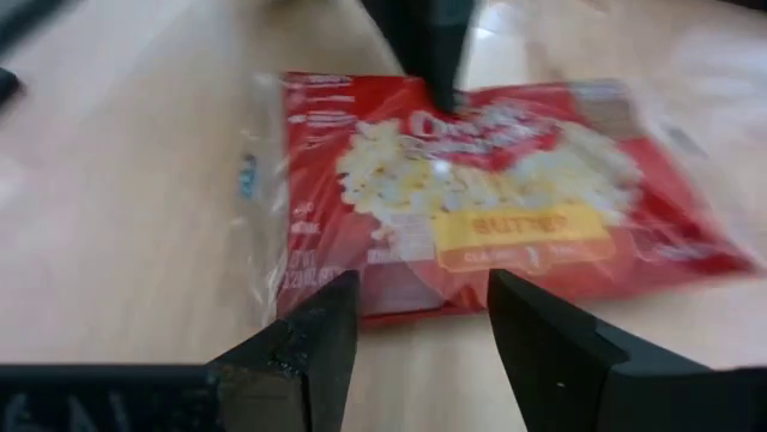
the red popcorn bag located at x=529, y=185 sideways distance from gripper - right by 1.6 inches
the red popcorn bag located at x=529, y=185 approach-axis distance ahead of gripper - 1.4 inches
